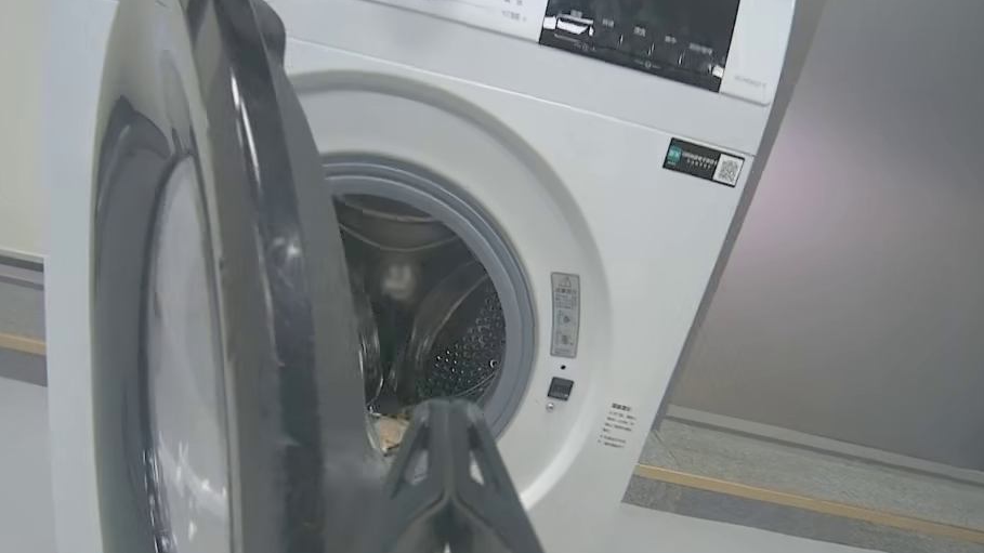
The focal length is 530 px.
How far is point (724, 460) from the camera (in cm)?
134.4
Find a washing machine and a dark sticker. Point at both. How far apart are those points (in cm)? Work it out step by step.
Washing machine: at (420, 168), depth ≈ 45.9 cm
Dark sticker: at (695, 160), depth ≈ 44.4 cm
Offset in the image plane ≈ 23.3 cm
Depth offset = 45.9 − 44.4 = 1.5 cm
Total distance = √(offset in the image plane² + depth offset²) = √(23.3² + 1.5²) = 23.3 cm
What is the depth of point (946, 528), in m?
1.245
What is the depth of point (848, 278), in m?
1.378
